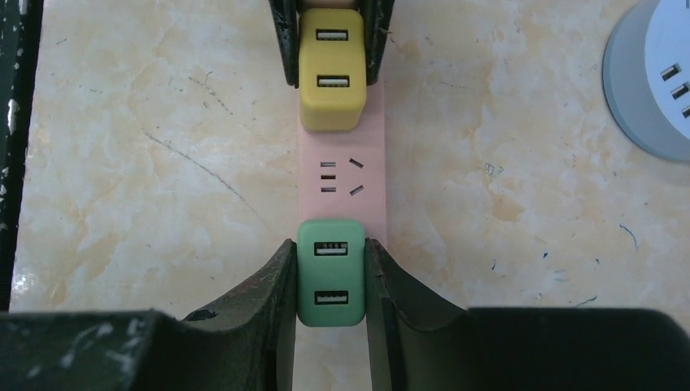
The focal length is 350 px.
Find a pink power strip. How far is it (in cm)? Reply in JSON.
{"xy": [341, 156], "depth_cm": 17.1}
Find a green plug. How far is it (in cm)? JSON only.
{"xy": [329, 238], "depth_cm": 13.1}
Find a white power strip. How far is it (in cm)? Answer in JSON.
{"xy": [645, 67], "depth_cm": 19.3}
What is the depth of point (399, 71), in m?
0.21
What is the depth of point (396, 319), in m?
0.07
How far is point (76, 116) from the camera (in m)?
0.19
